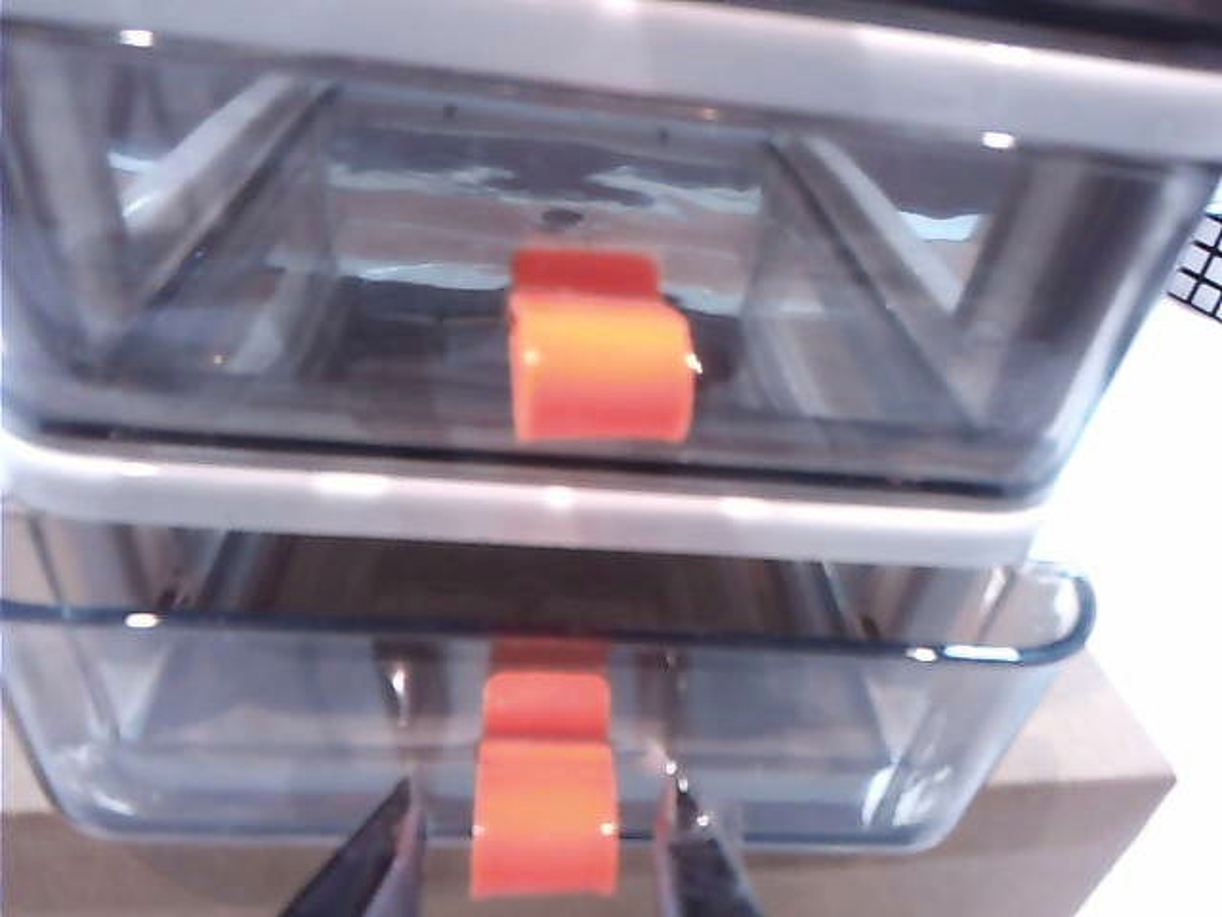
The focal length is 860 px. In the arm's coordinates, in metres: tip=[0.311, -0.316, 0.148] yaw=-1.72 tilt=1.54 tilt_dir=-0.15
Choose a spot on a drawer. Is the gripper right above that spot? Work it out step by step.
Drawer: at (545, 736)
Where the gripper would land: (534, 863)
Error right in the image ≈ 0.000 m
Error up in the image ≈ 0.016 m
Image right, in the arm's axes = (cos(yaw), sin(yaw)) = (cos(-1.72), sin(-1.72)) = (-0.149, -0.989)
Image up, in the arm's axes = (-sin(yaw), cos(yaw)) = (0.989, -0.149)
Move = error right × image right + error up × image up = 0.000 × (-0.149, -0.989) + 0.016 × (0.989, -0.149) = (0.016, -0.002) m
New position = tip + move = (0.311, -0.316) + (0.016, -0.002) = (0.327, -0.318) m
Length of the move = √(0.016² + (-0.002)²) = 0.016 m
Lined up (within 0.02 m)? 0.016 < 0.02, so yes
